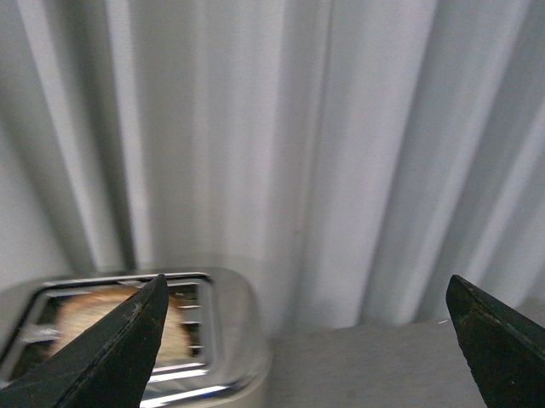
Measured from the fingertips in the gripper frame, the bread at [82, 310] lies 8 in to the left, 7 in down and 6 in forward.
